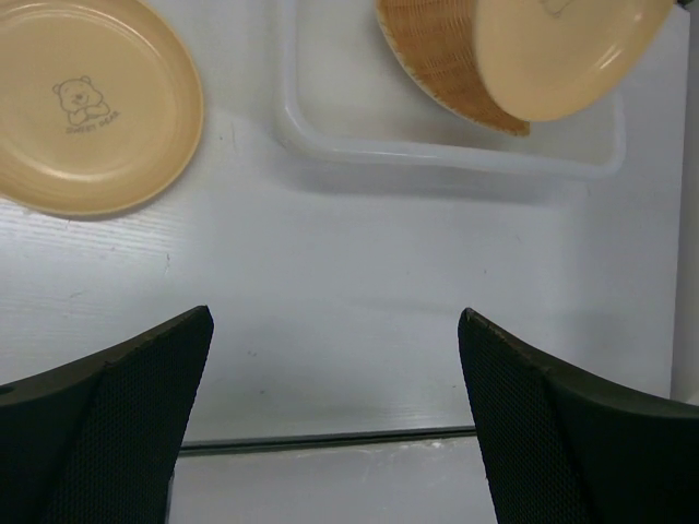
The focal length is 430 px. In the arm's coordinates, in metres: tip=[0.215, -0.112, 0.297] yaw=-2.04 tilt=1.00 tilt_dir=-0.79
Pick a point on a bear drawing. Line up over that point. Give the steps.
Bear drawing: at (83, 104)
Spot straight below the gripper: (212, 295)
Gap right in the image ≈ -0.110 m
Gap up in the image ≈ 0.165 m
Image right, in the arm's axes = (cos(yaw), sin(yaw)) = (cos(-2.04), sin(-2.04)) = (-0.452, -0.892)
Image up, in the arm's axes = (-sin(yaw), cos(yaw)) = (0.892, -0.452)
Move = gap right · image right + gap up · image up = -0.110 · (-0.452, -0.892) + 0.165 · (0.892, -0.452) = (0.197, 0.024) m
Target = tip + move = (0.215, -0.112) + (0.197, 0.024) = (0.412, -0.088) m
Distance to move = √(0.197² + 0.024²) = 0.198 m
Lined up to begin with (within 0.02 m)? 0.198 ≥ 0.02, so no
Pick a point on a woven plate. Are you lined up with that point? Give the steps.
Woven plate: at (428, 35)
Spot straight below the gripper: (212, 295)
Gap right in the image ≈ 0.221 m
Gap up in the image ≈ 0.290 m
Image right, in the arm's axes = (cos(yaw), sin(yaw)) = (cos(-2.04), sin(-2.04)) = (-0.452, -0.892)
Image up, in the arm's axes = (-sin(yaw), cos(yaw)) = (0.892, -0.452)
Move = gap right · image right + gap up · image up = 0.221 · (-0.452, -0.892) + 0.290 · (0.892, -0.452) = (0.159, -0.328) m
Target = tip + move = (0.215, -0.112) + (0.159, -0.328) = (0.374, -0.440) m
Distance to move = √(0.159² + (-0.328)²) = 0.365 m
Lined up (within 0.02 m)? 0.365 ≥ 0.02, so no
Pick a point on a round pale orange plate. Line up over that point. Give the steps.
Round pale orange plate: at (549, 55)
Spot straight below the gripper: (212, 295)
Gap right in the image ≈ 0.241 m
Gap up in the image ≈ 0.203 m
Image right, in the arm's axes = (cos(yaw), sin(yaw)) = (cos(-2.04), sin(-2.04)) = (-0.452, -0.892)
Image up, in the arm's axes = (-sin(yaw), cos(yaw)) = (0.892, -0.452)
Move = gap right · image right + gap up · image up = 0.241 · (-0.452, -0.892) + 0.203 · (0.892, -0.452) = (0.072, -0.307) m
Target = tip + move = (0.215, -0.112) + (0.072, -0.307) = (0.287, -0.419) m
Distance to move = √(0.072² + (-0.307)²) = 0.315 m
Lined up to begin with (within 0.02 m)? 0.315 ≥ 0.02, so no
